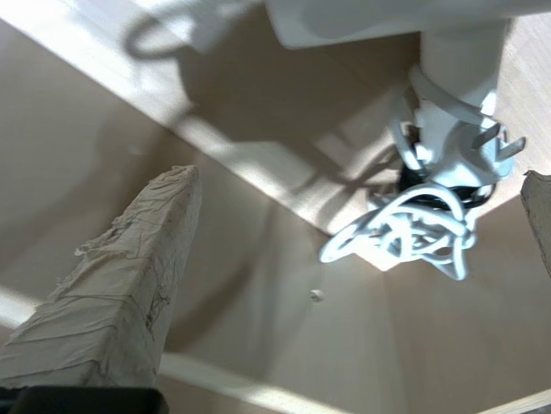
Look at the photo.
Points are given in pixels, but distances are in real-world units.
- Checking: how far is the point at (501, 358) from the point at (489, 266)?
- approx. 5.7 centimetres
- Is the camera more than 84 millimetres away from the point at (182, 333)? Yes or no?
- yes
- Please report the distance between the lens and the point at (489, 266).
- approx. 25.0 centimetres
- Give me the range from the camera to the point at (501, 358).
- approx. 21.8 centimetres
